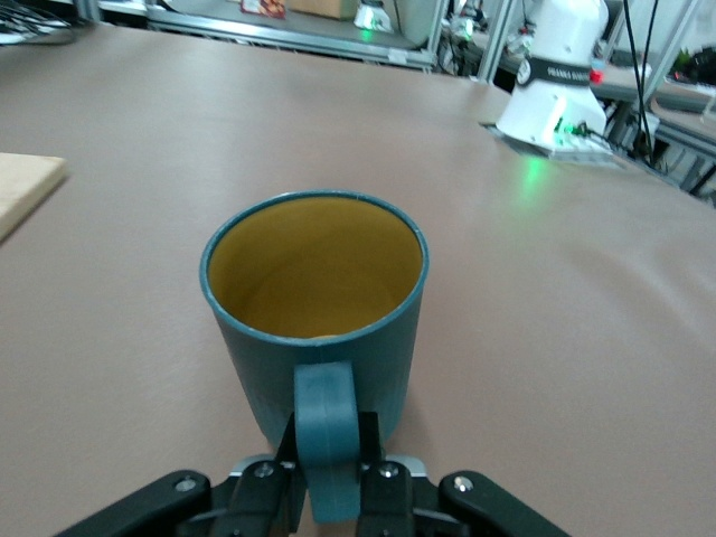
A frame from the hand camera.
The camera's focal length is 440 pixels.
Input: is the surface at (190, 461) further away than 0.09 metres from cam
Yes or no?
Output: yes
